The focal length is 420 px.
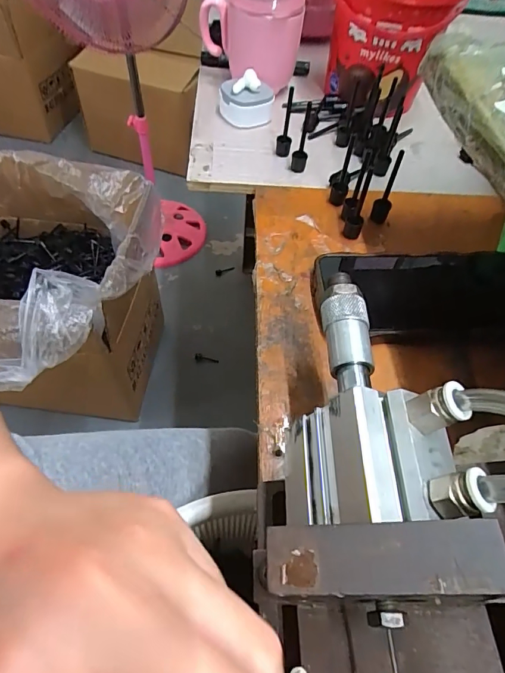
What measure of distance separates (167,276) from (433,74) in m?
1.053

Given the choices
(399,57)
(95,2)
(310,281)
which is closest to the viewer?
(310,281)

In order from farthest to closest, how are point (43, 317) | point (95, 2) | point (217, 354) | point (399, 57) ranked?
point (217, 354), point (95, 2), point (43, 317), point (399, 57)

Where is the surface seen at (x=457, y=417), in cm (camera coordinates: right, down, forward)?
(7.4, 2.9, 15.0)

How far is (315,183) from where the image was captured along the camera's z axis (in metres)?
0.402

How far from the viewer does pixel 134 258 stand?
2.394 ft

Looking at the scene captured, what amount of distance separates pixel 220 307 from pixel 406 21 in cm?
86.3

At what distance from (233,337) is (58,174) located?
564mm

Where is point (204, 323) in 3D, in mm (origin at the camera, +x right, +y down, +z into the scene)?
(-134, -36, 1169)

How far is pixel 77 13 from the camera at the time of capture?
88.2 cm

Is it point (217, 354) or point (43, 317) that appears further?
point (217, 354)

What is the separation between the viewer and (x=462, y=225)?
0.370m

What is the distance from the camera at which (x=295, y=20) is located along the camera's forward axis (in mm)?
409

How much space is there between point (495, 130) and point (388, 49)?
0.269m

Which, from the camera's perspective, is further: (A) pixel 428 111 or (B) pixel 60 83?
(B) pixel 60 83

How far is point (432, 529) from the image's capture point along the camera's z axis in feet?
0.416

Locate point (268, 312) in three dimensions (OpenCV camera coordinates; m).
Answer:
(0.012, -0.017, 0.306)

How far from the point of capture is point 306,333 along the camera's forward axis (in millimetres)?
297

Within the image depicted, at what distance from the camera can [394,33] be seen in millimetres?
404

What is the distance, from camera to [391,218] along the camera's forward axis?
366 mm

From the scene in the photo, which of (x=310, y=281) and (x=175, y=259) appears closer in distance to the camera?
(x=310, y=281)

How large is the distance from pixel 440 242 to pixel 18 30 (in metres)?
1.609

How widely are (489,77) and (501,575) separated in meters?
0.252
